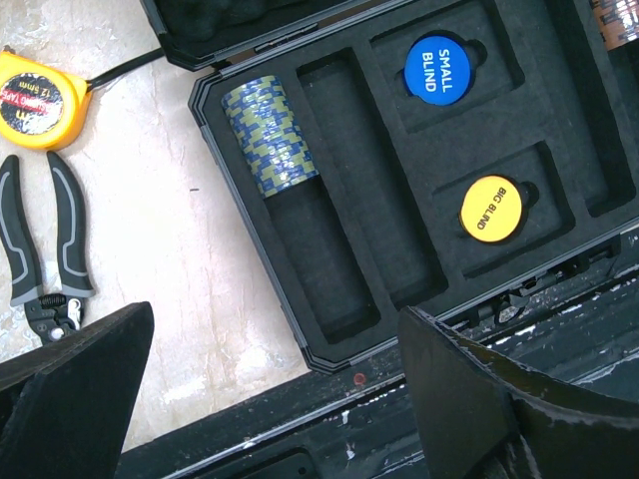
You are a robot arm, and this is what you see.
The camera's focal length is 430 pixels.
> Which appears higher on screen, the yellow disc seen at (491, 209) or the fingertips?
the yellow disc seen at (491, 209)
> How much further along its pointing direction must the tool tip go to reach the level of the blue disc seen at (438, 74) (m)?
0.207
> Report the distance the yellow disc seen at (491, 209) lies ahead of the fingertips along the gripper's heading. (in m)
0.147
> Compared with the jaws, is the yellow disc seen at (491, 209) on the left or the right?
right
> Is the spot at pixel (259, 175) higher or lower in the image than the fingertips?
higher
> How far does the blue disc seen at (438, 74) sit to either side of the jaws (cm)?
10.7 to the right
